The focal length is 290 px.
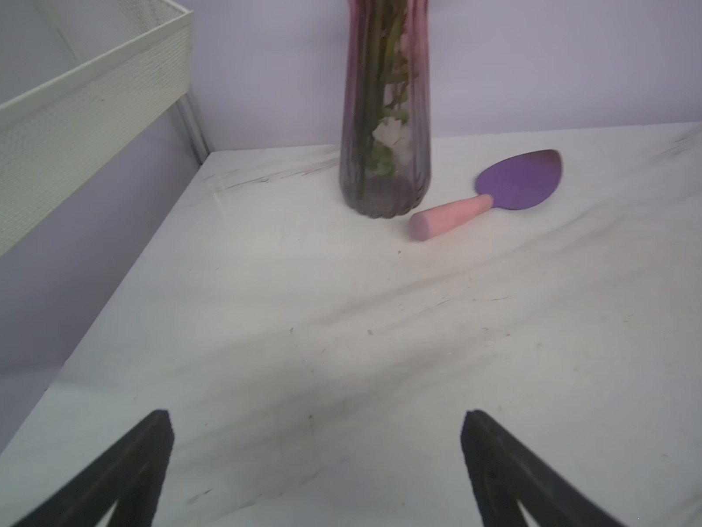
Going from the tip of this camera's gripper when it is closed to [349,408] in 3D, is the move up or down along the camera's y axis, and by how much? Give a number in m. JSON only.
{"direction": "down", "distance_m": 0.046}

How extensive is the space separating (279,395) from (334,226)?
0.185 metres

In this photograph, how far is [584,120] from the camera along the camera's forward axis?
0.439 m

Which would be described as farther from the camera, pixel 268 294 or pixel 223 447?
pixel 268 294

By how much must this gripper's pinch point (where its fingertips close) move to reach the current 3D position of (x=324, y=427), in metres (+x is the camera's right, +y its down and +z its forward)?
(-0.010, 0.056, 0.107)

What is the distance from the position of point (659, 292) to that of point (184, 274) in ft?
1.405

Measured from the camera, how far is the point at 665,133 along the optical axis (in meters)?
0.417

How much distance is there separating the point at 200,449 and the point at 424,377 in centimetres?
16.4

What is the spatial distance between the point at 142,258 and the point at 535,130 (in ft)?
1.813

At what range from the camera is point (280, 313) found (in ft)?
0.872

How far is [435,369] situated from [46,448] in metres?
0.292

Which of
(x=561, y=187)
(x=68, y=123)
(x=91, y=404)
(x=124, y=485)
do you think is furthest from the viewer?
(x=561, y=187)

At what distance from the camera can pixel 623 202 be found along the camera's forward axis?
33.3 cm

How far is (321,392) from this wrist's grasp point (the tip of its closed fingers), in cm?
13.0

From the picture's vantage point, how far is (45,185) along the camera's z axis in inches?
5.71

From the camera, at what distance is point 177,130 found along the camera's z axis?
456 millimetres

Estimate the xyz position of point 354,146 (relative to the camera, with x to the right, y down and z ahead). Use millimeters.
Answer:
(2, -114, 309)

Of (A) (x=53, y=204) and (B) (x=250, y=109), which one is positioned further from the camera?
(B) (x=250, y=109)

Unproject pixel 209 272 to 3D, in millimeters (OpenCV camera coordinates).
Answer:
(-154, 9, 305)

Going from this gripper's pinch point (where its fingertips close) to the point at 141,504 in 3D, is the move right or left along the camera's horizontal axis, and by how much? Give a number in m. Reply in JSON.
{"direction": "left", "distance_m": 0.048}

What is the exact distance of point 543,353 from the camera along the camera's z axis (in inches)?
9.08

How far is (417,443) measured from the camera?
0.195 meters

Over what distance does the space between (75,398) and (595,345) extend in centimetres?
40.4

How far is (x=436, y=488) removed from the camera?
18.0 centimetres

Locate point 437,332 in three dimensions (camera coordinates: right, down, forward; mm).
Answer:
(68, 52, 246)

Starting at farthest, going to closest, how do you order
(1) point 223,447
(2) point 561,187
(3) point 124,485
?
(2) point 561,187
(1) point 223,447
(3) point 124,485

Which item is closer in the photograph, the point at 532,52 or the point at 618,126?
the point at 532,52
